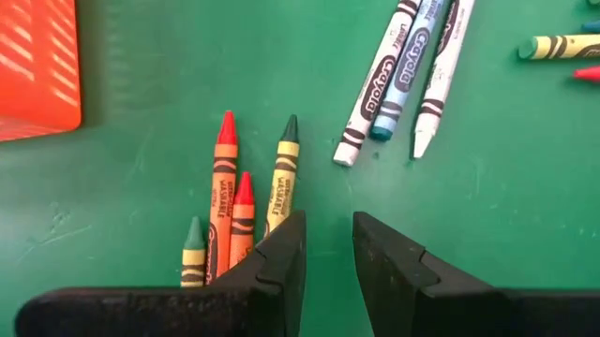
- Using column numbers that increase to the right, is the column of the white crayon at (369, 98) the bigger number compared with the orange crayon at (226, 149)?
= yes
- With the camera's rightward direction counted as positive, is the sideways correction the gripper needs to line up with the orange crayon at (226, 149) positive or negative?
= negative
